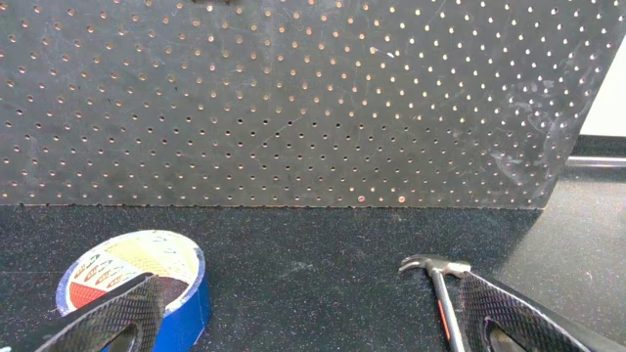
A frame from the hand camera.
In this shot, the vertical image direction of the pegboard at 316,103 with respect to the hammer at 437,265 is up.
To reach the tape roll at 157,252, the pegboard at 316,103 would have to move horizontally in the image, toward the left.
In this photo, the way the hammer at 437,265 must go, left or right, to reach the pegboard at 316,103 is left.
